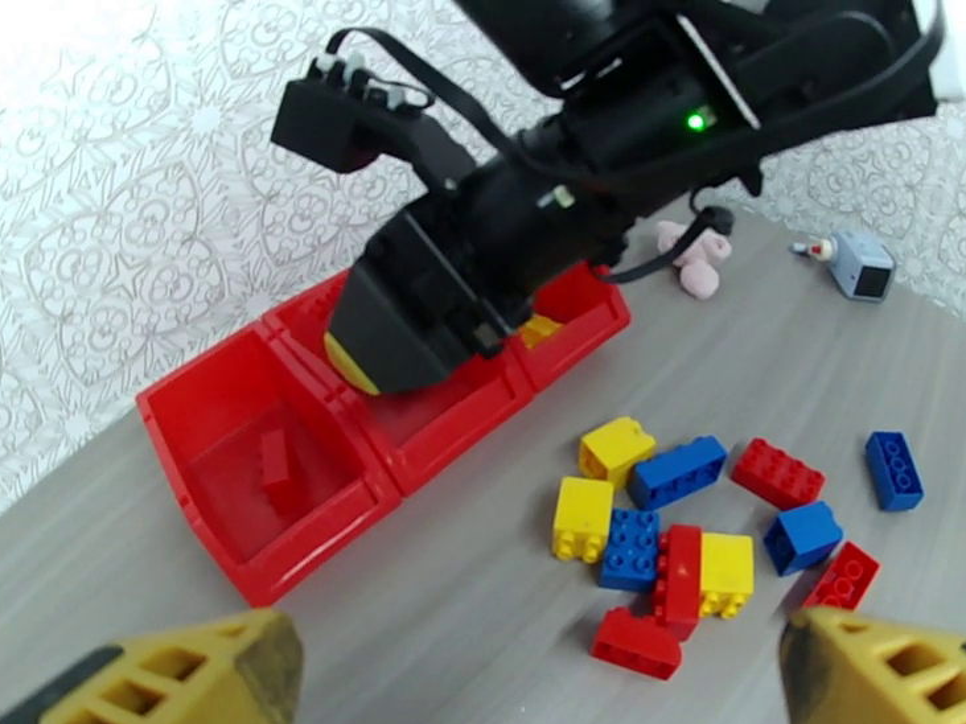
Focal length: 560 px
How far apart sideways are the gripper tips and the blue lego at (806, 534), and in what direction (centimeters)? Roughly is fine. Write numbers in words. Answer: right seventeen centimetres
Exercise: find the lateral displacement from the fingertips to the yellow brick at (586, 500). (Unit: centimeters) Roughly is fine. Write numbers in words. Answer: right three centimetres
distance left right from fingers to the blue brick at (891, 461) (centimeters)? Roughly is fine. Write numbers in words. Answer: right twenty-eight centimetres
